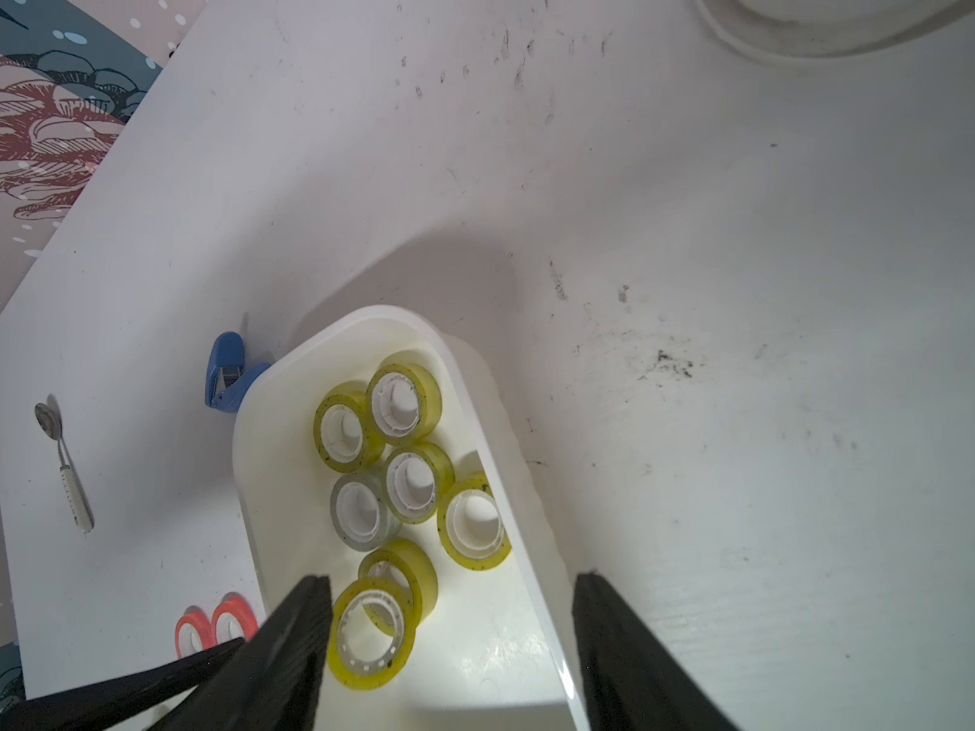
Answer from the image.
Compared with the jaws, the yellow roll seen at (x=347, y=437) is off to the left.
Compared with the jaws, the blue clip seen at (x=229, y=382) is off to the left.
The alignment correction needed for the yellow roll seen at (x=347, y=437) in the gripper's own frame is 6.9 cm left and 7.8 cm down.
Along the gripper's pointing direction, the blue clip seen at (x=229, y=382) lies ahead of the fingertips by 22.5 cm.
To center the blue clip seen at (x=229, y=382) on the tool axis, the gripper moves 17.7 cm left and 7.3 cm down.
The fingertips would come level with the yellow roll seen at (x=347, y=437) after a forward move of 16.3 cm.
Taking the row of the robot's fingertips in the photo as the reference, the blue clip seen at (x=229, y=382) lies above it.
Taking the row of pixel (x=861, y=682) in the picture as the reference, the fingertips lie above it.
